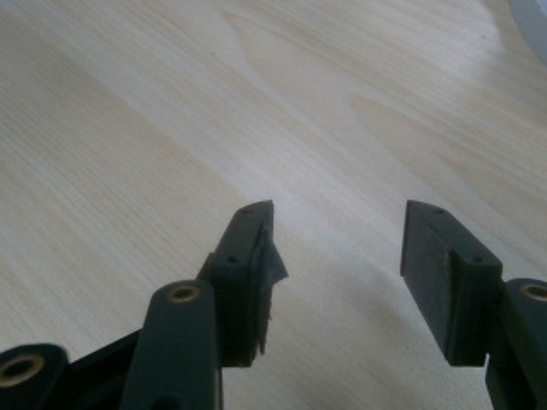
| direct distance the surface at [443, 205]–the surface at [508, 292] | 0.08 m. |
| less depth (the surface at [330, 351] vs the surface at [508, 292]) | The surface at [508, 292]. |
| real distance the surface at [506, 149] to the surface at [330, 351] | 0.11 m. |
